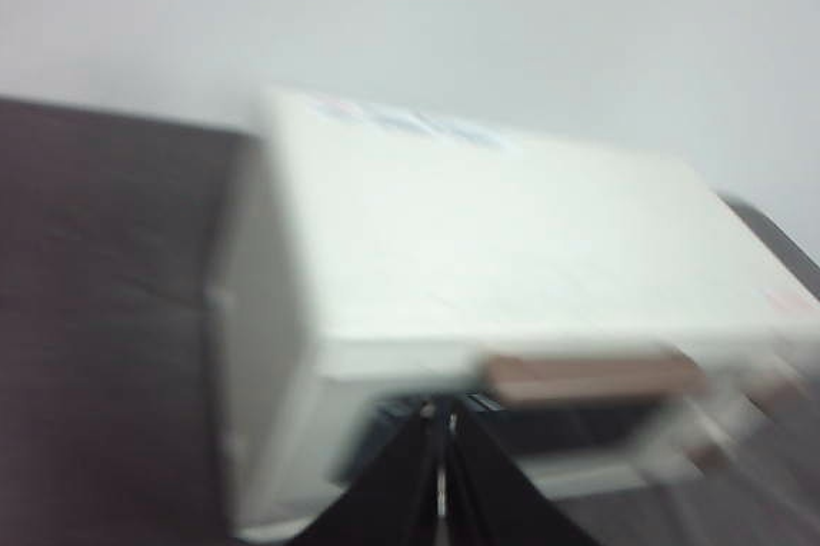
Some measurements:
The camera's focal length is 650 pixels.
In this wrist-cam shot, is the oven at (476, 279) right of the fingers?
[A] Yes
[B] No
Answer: A
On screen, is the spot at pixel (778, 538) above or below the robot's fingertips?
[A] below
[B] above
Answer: A
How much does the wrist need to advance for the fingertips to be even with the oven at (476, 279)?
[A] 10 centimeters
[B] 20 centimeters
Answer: B
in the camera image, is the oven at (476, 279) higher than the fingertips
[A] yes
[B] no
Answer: A
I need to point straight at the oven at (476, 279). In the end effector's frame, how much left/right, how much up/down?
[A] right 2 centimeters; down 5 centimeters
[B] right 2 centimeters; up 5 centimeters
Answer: A
